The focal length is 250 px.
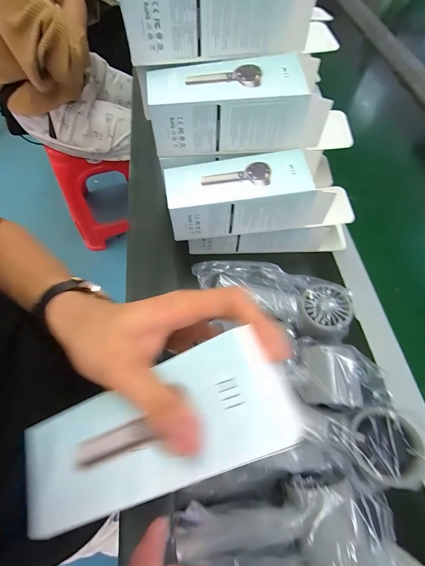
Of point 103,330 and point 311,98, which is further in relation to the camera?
point 311,98

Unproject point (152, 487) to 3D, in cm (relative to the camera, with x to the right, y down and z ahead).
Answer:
(-3.0, 10.3, 12.7)

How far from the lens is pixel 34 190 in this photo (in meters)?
1.75

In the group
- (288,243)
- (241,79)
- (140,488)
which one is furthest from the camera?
(288,243)

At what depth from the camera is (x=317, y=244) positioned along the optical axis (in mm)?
358

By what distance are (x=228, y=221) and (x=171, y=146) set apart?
10.4 centimetres

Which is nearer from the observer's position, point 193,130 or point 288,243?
point 193,130

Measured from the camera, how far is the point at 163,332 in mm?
150

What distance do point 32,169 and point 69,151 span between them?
3.883 feet

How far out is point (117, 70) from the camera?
926mm

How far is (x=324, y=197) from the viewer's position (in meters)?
0.29

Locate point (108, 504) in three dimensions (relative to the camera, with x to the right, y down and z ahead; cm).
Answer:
(-5.5, 11.6, 13.2)

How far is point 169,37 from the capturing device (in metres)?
0.24

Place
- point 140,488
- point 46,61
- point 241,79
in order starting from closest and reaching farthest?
point 140,488 → point 241,79 → point 46,61

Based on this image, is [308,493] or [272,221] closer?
[308,493]

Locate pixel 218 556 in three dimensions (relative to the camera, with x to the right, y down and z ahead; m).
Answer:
(0.005, 0.218, 0.201)

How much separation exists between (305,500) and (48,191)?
6.915 feet

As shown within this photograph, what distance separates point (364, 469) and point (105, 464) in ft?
0.70

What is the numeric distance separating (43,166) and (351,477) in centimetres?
211.1

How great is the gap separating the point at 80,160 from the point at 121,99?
0.916 feet

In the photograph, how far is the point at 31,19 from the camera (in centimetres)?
52.2

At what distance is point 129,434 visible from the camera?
0.14 m

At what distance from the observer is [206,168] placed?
28.8cm
